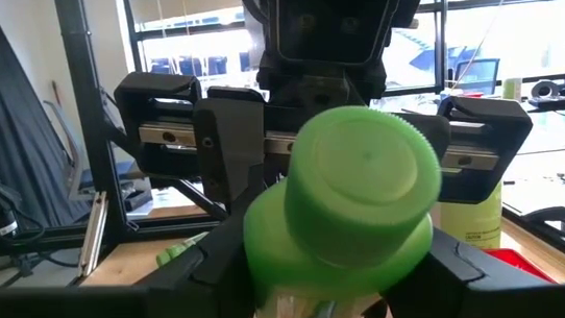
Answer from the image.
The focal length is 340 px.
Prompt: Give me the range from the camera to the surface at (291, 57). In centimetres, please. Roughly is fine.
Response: 16 centimetres or so.

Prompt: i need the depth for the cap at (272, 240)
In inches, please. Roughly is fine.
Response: The cap at (272, 240) sits about 3 inches away.

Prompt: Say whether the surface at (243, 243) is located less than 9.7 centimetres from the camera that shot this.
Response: Yes

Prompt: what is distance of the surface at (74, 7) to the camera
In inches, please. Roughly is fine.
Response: About 22 inches.

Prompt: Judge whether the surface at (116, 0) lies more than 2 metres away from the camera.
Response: Yes

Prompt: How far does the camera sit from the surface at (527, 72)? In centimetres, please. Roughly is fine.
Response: I'd say 329 centimetres.

